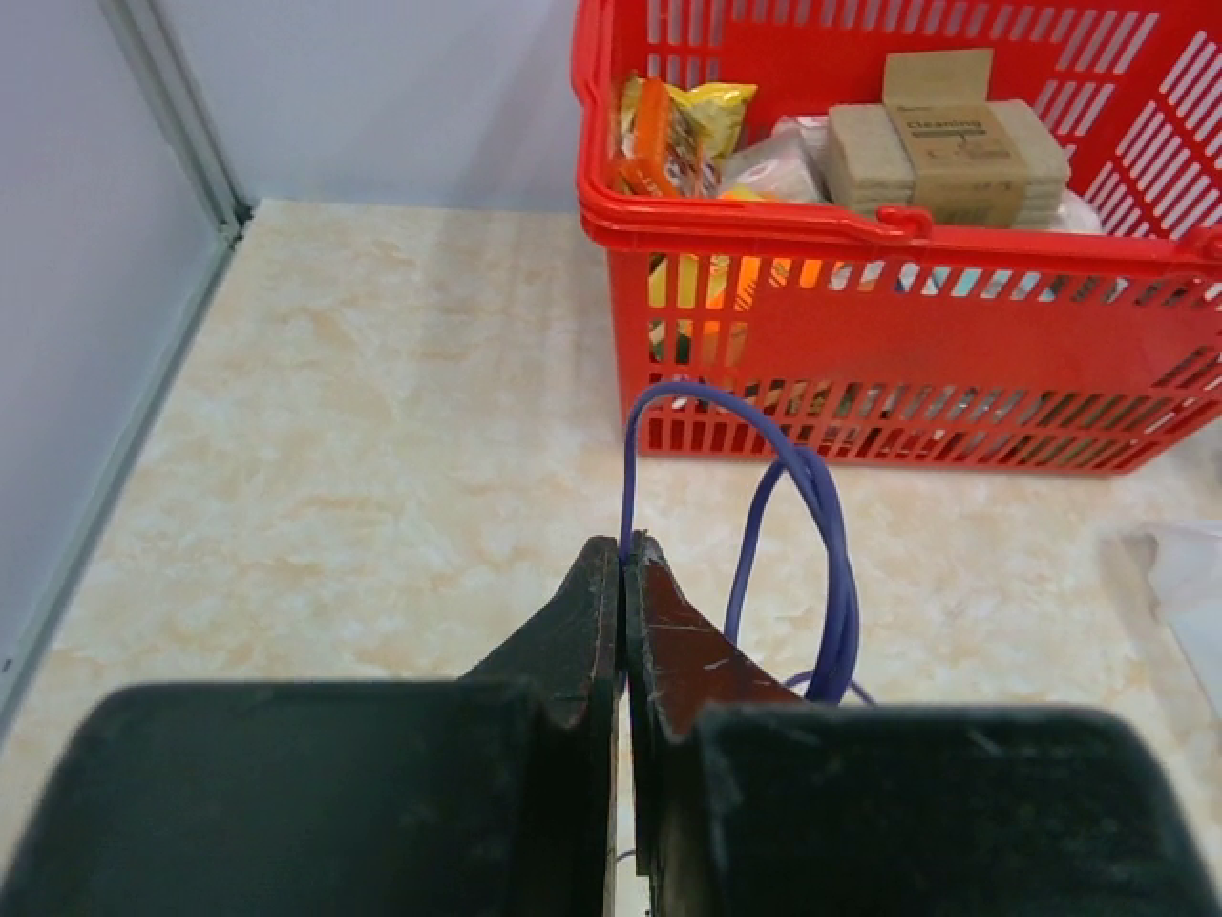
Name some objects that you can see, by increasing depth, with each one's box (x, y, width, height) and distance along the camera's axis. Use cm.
1. red plastic basket: [573, 0, 649, 474]; 41.3 cm
2. orange snack packet: [621, 78, 95, 119]; 51.6 cm
3. white plastic bag: [718, 132, 111, 71]; 54.7 cm
4. white plastic bag: [1050, 189, 56, 46]; 55.8 cm
5. yellow snack bag: [668, 82, 90, 88]; 57.4 cm

